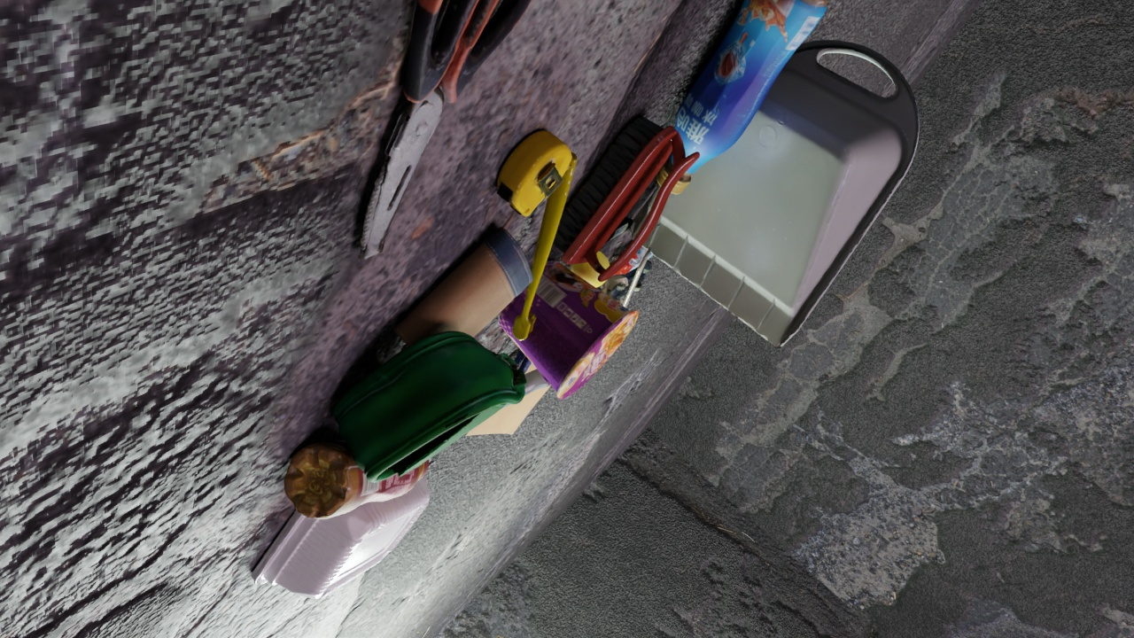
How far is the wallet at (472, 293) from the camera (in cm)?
63.9
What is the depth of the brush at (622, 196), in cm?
71.2
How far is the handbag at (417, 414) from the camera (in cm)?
63.0
